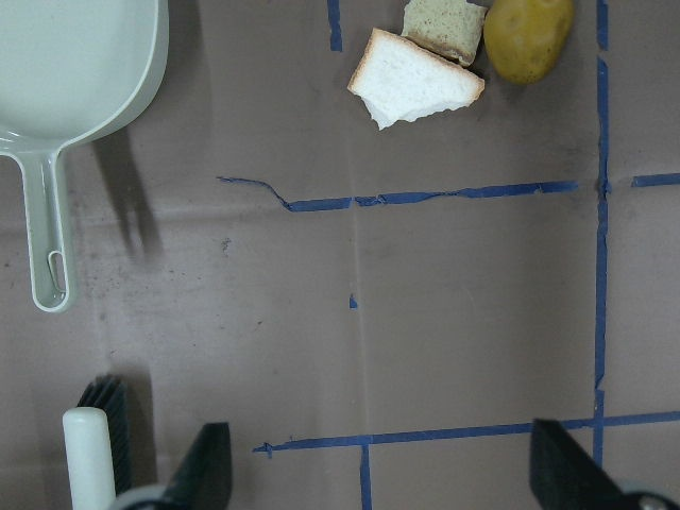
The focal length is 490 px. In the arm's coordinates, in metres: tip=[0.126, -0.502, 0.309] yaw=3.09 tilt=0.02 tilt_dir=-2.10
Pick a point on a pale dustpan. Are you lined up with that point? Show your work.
Pale dustpan: pixel (83, 61)
Where the gripper would land: (353, 284)
Offset right in the picture ≈ -0.235 m
Offset up in the picture ≈ 0.209 m
Picture right, in the arm's axes = (cos(yaw), sin(yaw)) = (cos(3.09), sin(3.09)) = (-0.999, 0.052)
Picture up, in the arm's axes = (-sin(yaw), cos(yaw)) = (-0.052, -0.999)
Move = offset right · picture right + offset up · picture up = -0.235 · (-0.999, 0.052) + 0.209 · (-0.052, -0.999) = (0.224, -0.221) m
New position = tip + move = (0.126, -0.502) + (0.224, -0.221) = (0.350, -0.723) m
Distance to move = √(0.224² + (-0.221)²) = 0.315 m
Lined up (within 0.02 m)? 0.315 ≥ 0.02, so no
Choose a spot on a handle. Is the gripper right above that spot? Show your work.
Handle: pixel (48, 227)
Where the gripper would land: (353, 284)
Offset right in the picture ≈ -0.241 m
Offset up in the picture ≈ 0.064 m
Picture right, in the arm's axes = (cos(yaw), sin(yaw)) = (cos(3.09), sin(3.09)) = (-0.999, 0.052)
Picture up, in the arm's axes = (-sin(yaw), cos(yaw)) = (-0.052, -0.999)
Move = offset right · picture right + offset up · picture up = -0.241 · (-0.999, 0.052) + 0.064 · (-0.052, -0.999) = (0.237, -0.076) m
New position = tip + move = (0.126, -0.502) + (0.237, -0.076) = (0.363, -0.578) m
Distance to move = √(0.237² + (-0.076)²) = 0.249 m
Lined up (within 0.02 m)? 0.249 ≥ 0.02, so no
